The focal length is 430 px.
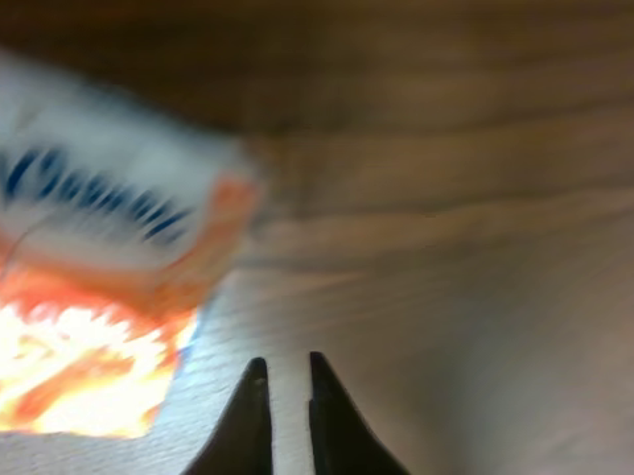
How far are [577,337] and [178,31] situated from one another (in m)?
0.229

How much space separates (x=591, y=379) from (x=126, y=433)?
10.23 inches

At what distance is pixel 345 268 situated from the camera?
137 millimetres

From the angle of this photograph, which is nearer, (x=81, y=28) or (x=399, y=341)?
(x=81, y=28)

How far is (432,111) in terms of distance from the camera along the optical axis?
11.9cm

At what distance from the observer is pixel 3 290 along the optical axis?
0.069 metres

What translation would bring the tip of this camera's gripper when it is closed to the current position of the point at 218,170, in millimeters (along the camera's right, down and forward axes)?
(-15, -51, 8)

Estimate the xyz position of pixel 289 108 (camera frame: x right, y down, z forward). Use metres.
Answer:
(-0.007, -0.031, 0.103)

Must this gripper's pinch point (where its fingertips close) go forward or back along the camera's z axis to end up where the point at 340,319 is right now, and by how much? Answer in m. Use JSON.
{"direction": "forward", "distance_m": 0.054}

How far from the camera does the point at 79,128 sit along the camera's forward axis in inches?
3.29

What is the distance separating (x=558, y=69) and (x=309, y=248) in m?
0.088

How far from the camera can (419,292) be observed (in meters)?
0.158

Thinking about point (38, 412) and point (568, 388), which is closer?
point (38, 412)

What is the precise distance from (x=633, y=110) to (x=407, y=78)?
0.091 metres

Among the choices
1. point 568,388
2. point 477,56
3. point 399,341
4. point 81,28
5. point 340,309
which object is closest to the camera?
point 81,28

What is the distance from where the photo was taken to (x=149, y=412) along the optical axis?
97 millimetres

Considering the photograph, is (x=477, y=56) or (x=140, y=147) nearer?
(x=140, y=147)

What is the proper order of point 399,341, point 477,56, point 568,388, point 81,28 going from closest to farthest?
point 81,28
point 477,56
point 399,341
point 568,388

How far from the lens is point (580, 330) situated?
0.222 meters

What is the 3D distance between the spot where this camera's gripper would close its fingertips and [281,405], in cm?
7.4

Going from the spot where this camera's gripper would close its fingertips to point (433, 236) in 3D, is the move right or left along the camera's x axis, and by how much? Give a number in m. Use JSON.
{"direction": "right", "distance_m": 0.047}

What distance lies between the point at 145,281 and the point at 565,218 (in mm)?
154

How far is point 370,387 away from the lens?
17.8 centimetres

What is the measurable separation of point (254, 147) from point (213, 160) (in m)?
0.011

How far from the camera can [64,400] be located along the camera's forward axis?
87mm

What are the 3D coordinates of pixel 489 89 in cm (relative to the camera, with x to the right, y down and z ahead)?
(4.8, -4.1, 12.3)

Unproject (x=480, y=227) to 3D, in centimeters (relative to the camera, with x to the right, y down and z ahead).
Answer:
(5.5, -0.3, 15.2)
